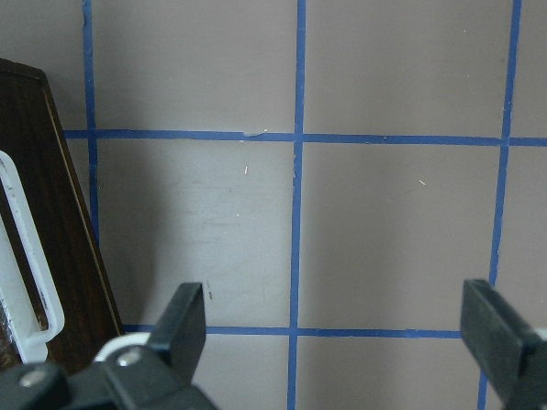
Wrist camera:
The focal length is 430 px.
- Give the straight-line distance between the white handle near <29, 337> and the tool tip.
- approx 31.1 cm
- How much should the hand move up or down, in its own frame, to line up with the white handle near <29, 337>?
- down by 12.0 cm
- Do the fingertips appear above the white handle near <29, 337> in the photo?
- yes
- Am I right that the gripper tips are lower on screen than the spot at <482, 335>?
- no
